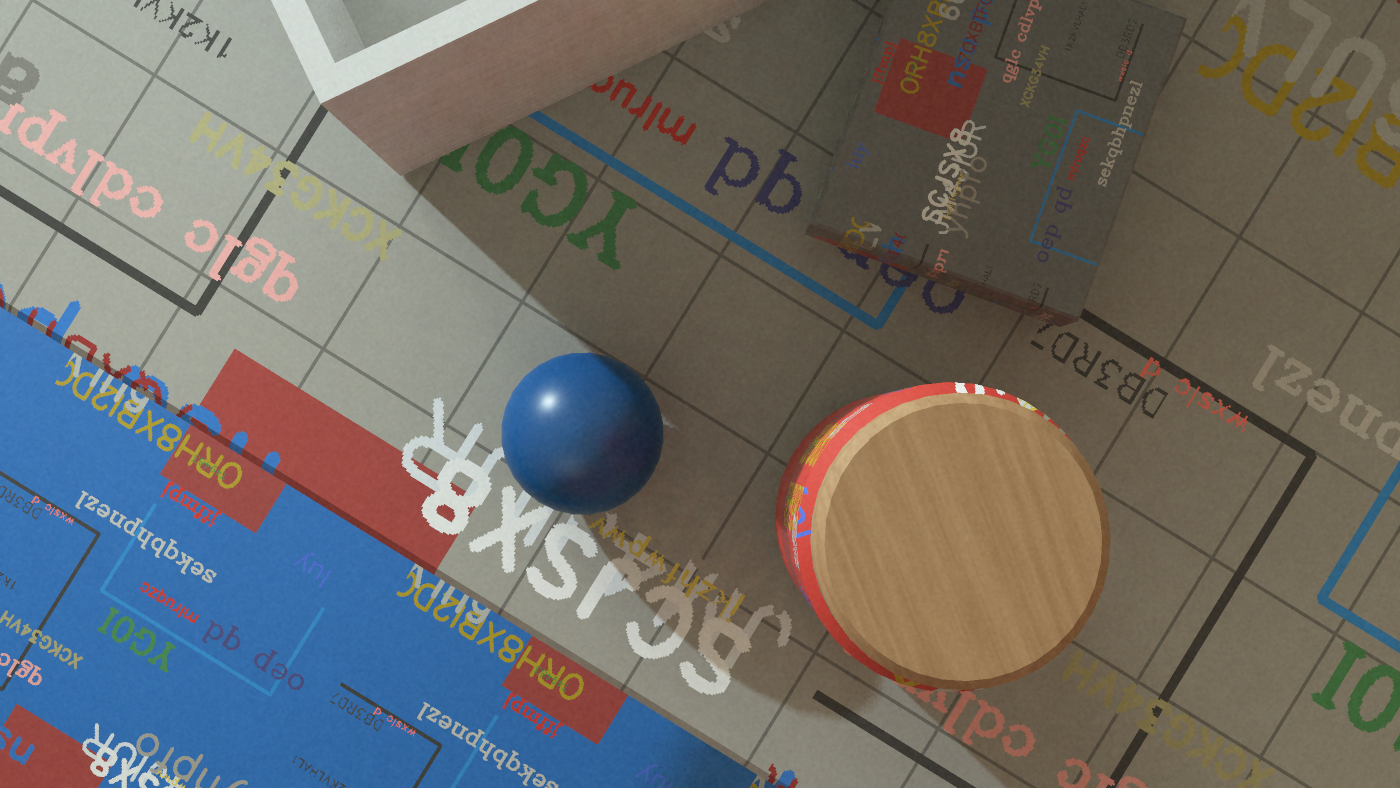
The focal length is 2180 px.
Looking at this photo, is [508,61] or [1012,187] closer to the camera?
[508,61]

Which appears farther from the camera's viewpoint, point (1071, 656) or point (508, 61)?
point (1071, 656)

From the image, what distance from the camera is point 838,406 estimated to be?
55.4 centimetres

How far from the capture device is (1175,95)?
0.56 m

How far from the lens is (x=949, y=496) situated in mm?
419

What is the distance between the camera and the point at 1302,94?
0.56 meters

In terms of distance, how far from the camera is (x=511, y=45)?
1.524 feet

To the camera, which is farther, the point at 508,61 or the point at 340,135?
the point at 340,135

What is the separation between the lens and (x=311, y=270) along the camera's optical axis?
554mm

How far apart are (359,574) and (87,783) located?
0.18 metres

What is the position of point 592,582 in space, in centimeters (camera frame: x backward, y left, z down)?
(-55.3, 2.7, 4.8)

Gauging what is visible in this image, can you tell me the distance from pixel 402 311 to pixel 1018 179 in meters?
0.16

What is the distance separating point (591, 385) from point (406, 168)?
79 mm

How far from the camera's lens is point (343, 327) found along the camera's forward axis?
55.4 cm

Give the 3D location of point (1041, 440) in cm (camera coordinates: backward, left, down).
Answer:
(-42.0, -6.6, 0.9)

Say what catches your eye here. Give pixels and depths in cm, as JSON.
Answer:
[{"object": "jar", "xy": [944, 534], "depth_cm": 41.9}]

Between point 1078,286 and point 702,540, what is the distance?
0.374 feet

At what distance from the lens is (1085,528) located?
1.376 ft
